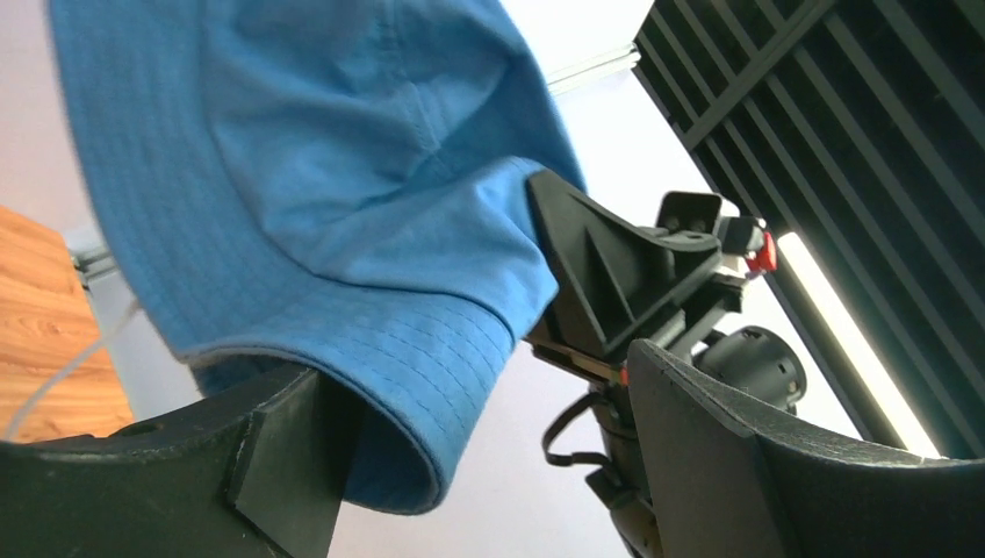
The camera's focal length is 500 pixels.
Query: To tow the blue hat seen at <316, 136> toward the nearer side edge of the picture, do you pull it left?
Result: Yes.
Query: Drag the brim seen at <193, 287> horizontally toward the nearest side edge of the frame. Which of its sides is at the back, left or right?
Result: Right.
